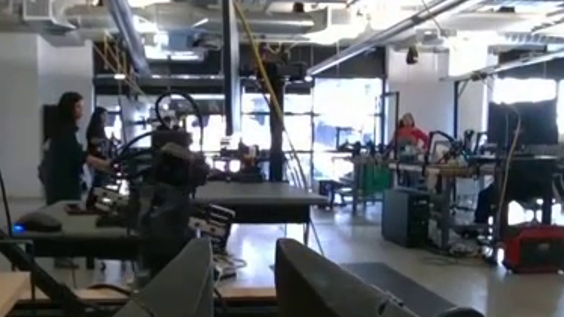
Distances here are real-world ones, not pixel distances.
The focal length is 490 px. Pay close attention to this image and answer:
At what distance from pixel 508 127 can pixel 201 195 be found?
401.5 cm

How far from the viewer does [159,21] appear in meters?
5.58

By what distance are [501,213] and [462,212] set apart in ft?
2.49

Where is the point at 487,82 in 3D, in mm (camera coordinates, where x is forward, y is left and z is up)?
(6278, -2393, 895)

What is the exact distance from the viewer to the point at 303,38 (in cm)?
631.1

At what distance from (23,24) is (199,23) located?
6.696 feet

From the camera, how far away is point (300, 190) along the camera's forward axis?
4.462ft

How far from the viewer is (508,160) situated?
14.912 feet

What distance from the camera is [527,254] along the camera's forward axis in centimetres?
448.5

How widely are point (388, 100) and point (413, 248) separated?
76.04 inches

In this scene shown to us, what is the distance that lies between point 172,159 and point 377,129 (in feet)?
19.09

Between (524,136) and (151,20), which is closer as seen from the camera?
(524,136)

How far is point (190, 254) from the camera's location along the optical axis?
95 millimetres

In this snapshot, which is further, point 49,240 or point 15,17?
point 15,17

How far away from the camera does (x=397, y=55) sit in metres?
6.40

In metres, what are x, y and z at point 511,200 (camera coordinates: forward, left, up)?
(4.816, -2.055, -0.384)

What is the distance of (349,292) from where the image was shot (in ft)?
0.26

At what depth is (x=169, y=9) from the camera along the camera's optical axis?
5.64m

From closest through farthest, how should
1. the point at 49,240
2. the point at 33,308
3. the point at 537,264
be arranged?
the point at 33,308 < the point at 49,240 < the point at 537,264

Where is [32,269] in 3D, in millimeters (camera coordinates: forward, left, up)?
(674, 370, -165)

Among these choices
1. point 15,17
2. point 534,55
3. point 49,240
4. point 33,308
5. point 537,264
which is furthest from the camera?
point 534,55

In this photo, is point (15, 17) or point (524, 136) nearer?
point (524, 136)

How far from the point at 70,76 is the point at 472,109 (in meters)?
4.80
